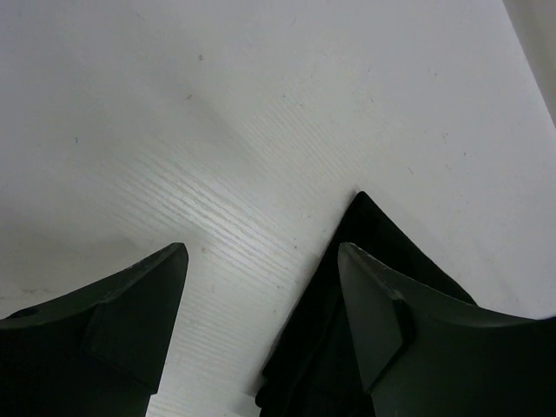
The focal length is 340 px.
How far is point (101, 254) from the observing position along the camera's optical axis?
0.545 feet

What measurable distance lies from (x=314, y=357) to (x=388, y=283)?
0.509ft

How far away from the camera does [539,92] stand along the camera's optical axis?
1.521 feet

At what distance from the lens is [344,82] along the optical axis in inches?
10.04

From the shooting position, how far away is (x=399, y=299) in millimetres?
82

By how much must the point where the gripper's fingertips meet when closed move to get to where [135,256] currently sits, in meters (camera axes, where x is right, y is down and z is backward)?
(-0.066, 0.006, -0.026)

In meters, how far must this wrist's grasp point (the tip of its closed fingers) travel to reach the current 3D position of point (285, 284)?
0.09

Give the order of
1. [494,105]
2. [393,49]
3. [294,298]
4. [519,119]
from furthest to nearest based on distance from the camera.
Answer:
1. [519,119]
2. [494,105]
3. [393,49]
4. [294,298]

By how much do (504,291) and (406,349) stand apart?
1.447 ft

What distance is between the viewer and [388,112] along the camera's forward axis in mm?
285

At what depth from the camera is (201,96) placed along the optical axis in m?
0.19

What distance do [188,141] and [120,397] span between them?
0.14 metres

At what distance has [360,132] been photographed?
0.873 ft

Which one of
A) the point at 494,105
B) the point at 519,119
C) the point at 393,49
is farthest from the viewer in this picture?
the point at 519,119

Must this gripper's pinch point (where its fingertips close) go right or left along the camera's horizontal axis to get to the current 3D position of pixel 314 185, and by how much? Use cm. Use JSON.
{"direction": "right", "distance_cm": 3.6}

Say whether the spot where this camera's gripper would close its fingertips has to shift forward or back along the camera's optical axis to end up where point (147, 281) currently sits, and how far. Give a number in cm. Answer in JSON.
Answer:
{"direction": "back", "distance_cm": 4.4}

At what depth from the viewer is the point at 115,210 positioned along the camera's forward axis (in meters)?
0.17

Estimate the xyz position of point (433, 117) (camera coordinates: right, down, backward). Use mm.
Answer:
(154, -91, -322)

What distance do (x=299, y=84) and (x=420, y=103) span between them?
0.464 ft

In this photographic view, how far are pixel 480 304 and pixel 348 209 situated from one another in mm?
249

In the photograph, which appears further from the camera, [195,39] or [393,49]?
[393,49]

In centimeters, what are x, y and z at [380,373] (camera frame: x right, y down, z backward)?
(3.0, 4.5, -9.4)

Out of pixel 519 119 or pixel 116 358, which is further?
pixel 519 119

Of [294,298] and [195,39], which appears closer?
[195,39]

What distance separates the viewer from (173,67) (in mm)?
183

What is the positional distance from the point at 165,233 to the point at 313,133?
123mm

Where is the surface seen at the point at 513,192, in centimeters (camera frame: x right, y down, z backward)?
(30.9, -2.7, -42.8)
